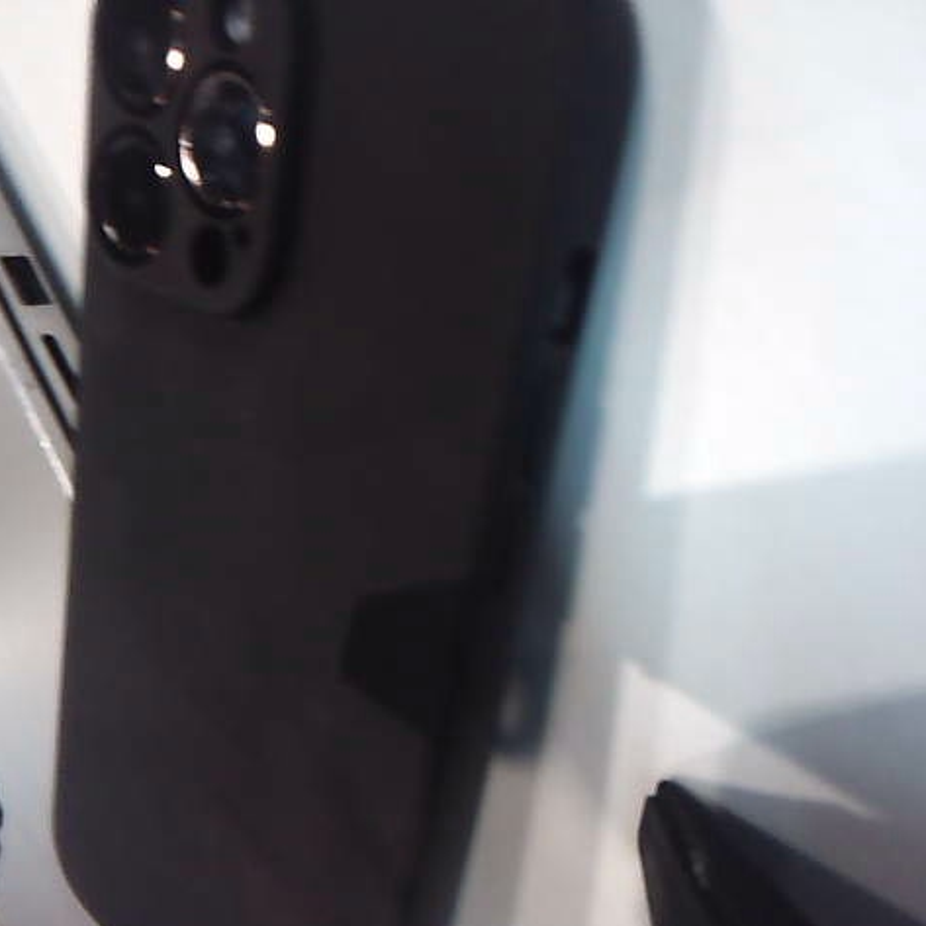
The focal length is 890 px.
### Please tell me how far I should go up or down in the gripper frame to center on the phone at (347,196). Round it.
Up by 6cm.

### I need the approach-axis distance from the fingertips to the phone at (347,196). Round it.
4cm.

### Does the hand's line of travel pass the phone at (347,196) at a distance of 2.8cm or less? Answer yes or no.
No.

